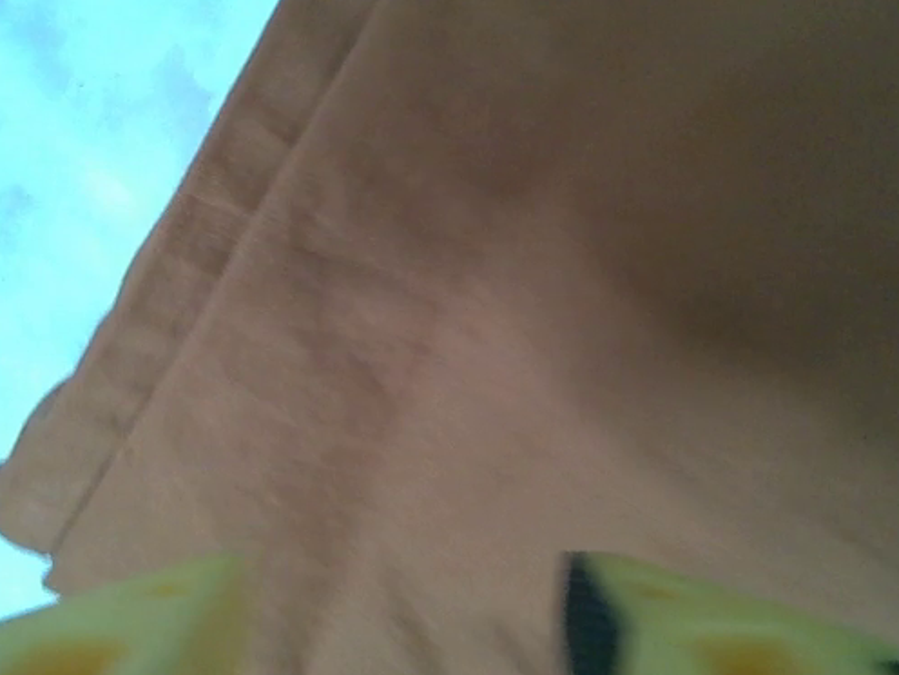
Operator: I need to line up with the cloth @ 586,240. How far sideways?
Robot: My estimate is 0.036 metres to the right.
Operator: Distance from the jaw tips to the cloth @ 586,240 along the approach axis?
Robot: 0.068 metres from the fingertips.
